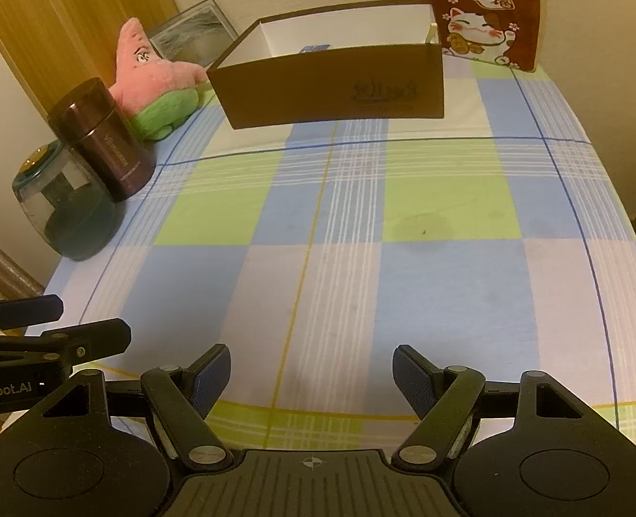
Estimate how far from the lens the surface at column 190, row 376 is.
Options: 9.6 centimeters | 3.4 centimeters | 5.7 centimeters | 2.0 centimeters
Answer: 9.6 centimeters
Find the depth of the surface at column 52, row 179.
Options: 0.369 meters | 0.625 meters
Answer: 0.369 meters
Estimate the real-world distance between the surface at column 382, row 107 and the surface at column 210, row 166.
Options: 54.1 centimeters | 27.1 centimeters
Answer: 27.1 centimeters
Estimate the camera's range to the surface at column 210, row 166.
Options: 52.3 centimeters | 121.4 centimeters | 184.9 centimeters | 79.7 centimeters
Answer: 52.3 centimeters
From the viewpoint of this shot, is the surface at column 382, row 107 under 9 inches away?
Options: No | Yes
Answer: No
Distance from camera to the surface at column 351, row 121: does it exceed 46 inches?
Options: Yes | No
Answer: No
